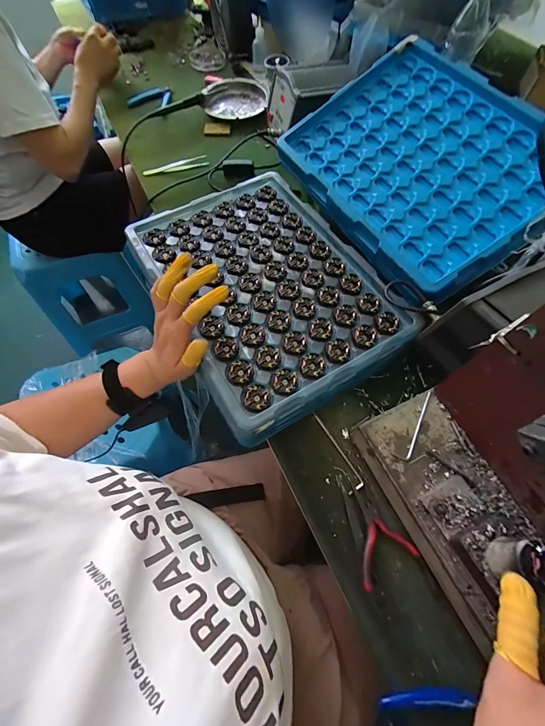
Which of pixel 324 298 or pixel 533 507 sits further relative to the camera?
pixel 324 298

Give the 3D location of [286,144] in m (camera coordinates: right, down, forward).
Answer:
(0.024, -0.358, 0.512)

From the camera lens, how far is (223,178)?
0.621m

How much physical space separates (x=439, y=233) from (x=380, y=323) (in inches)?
5.83

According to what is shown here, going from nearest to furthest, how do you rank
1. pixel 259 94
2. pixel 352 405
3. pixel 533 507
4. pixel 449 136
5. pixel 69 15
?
pixel 533 507
pixel 352 405
pixel 449 136
pixel 259 94
pixel 69 15

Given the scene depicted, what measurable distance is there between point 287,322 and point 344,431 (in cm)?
15.6

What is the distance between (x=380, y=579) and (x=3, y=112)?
97.0 centimetres

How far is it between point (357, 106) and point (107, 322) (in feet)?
3.451

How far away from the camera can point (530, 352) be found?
0.263 meters

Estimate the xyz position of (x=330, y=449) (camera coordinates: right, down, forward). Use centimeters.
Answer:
(7.0, 10.3, 37.4)

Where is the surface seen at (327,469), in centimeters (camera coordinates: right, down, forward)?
(6.5, 12.5, 36.7)

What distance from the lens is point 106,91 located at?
2.447 ft

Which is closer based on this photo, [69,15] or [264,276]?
[264,276]

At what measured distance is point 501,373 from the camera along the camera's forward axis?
28.3 centimetres

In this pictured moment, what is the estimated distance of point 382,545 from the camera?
333mm

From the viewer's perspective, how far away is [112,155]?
40.62 inches

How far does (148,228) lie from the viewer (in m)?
0.481

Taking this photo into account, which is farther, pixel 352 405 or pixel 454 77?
pixel 454 77

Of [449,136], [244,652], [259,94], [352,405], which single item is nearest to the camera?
[244,652]

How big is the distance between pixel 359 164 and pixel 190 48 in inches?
28.37

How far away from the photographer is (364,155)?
0.477 meters

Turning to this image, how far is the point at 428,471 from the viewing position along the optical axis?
12.55 inches

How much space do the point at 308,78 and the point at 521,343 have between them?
2.289 ft
